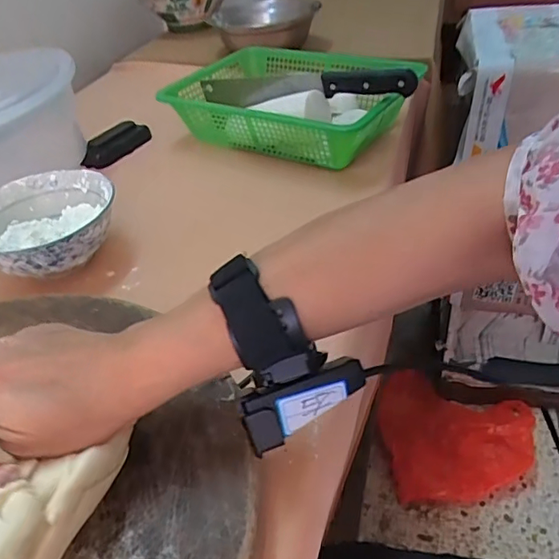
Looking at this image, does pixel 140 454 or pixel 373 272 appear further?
pixel 140 454

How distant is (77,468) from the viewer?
25.9 cm

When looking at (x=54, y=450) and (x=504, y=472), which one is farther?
(x=504, y=472)

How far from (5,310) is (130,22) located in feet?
3.408

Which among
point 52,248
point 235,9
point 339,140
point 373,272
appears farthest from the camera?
point 235,9

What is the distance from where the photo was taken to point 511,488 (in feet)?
3.397

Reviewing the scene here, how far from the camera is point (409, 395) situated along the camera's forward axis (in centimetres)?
120.4

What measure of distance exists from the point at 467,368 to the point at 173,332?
0.986 meters

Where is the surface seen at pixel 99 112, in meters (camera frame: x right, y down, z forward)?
(-0.358, -0.332, 1.045)

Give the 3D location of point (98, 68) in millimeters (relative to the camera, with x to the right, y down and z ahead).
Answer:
(-365, -424, 1055)

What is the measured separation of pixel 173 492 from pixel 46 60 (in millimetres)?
565

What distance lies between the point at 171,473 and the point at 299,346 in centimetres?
11.0

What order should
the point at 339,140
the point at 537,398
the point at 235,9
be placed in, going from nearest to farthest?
1. the point at 339,140
2. the point at 235,9
3. the point at 537,398

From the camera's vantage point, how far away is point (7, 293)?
0.514 metres

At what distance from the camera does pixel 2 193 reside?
546mm

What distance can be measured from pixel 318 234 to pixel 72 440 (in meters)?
0.161

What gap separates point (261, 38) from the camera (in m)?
0.901

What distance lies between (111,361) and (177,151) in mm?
497

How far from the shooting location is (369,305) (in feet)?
0.891

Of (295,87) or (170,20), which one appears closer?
(295,87)

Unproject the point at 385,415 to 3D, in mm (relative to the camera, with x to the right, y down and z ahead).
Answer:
(236, 304, 1170)

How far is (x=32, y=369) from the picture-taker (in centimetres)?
26.6

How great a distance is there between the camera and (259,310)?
260 millimetres
